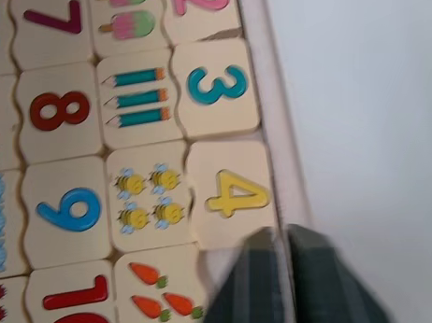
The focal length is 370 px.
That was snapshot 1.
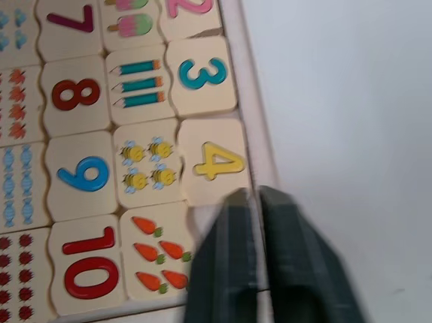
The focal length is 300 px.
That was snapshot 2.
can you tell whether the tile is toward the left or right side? left
